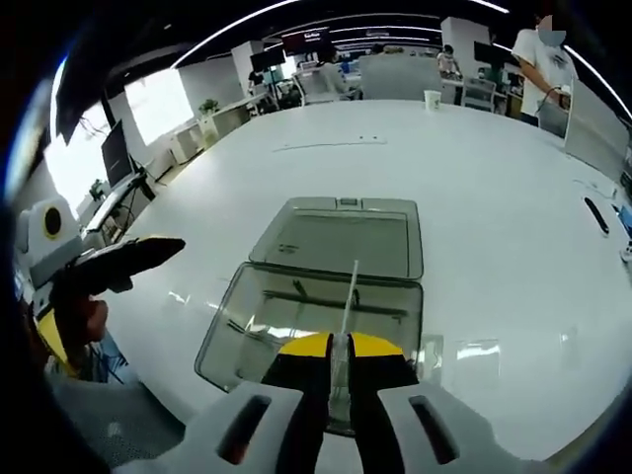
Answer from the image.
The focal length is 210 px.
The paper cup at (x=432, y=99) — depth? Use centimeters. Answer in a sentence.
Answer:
Seen from the camera, the paper cup at (x=432, y=99) lies at a depth of 59.4cm.
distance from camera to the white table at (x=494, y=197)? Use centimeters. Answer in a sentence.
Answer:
The white table at (x=494, y=197) is at a depth of 25.7cm.
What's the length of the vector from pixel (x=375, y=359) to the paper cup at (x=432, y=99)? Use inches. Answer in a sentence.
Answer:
In the real scene, pixel (x=375, y=359) and the paper cup at (x=432, y=99) are separated by 33.9in, point to point.
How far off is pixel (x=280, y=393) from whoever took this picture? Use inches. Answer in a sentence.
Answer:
Pixel (x=280, y=393) has a depth from the camera of 2.0in.
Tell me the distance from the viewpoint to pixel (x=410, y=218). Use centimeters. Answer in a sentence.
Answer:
Seen from the camera, pixel (x=410, y=218) lies at a depth of 21.6cm.
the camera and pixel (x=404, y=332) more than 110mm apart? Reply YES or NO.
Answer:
YES
